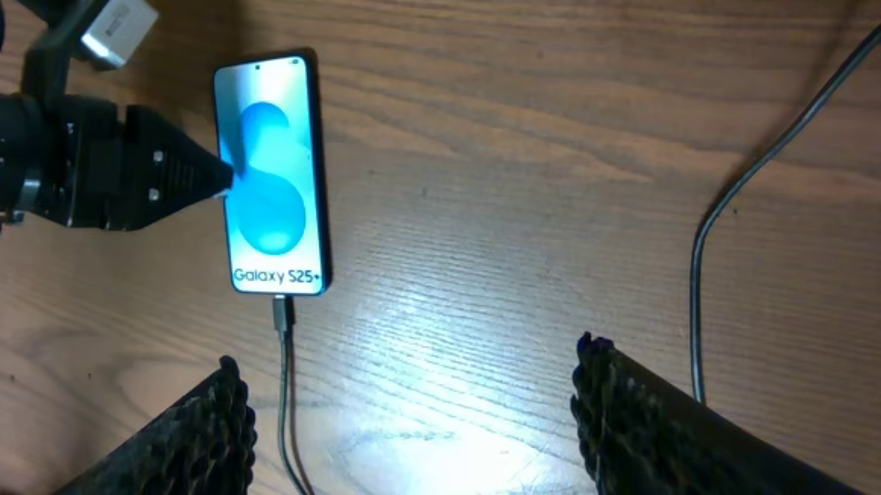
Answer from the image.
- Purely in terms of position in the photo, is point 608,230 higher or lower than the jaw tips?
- higher
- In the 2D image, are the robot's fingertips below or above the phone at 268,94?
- below
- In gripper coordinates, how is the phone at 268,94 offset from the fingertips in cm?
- left 8.5 cm; up 1.3 cm; forward 25.0 cm
